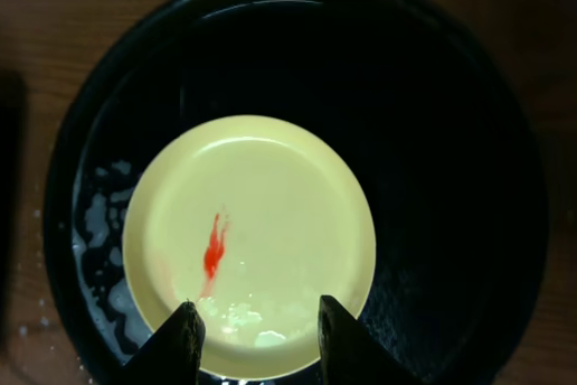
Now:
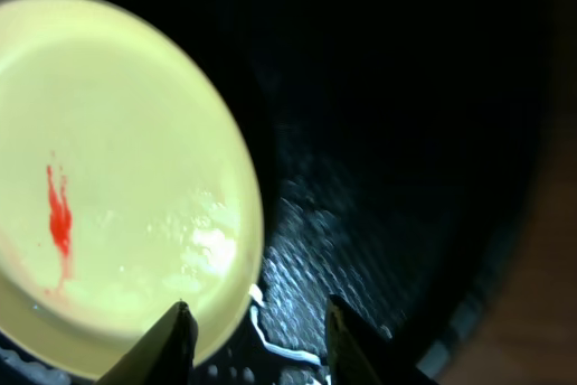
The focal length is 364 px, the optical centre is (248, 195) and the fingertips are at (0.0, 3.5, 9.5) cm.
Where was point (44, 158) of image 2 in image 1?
[216, 208]
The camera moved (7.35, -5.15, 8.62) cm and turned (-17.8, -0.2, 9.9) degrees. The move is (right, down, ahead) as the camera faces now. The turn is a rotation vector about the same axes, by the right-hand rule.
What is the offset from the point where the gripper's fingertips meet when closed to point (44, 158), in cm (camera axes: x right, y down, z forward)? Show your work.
Same point in image 1: (216, 208)
Lens distortion: small
Corrected for the turn = (216, 208) rotated by (17.8, 0.2, -9.9) degrees = (209, 98)
Shift in x = 209 − 44 = 165 px
Pixels from centre = 209 − 248 = -39 px
Depth = (focal length × move right − pixels from centre × move ahead) / shift = (364 × 7.35 − (-39) × 8.62) / 165 = (2675.4 − (-336.18)) / 165 = 3011.58 / 165 = 18.3 cm
Right of the camera = (x − centre x) × depth / focal length = (44 − 248) × 18.3 / 364 = -10.3 cm
Down from the camera = (y − centre y) × depth / focal length = (158 − 195) × 18.3 / 364 = -1.9 cm
Offset = (right, down, depth) − fingertips = (-10.3, -1.9, 18.3) − (0.0, 3.5, 9.5) = (-10.3, -5.4, 8.8) cm
Is that point where the fingertips would close? no
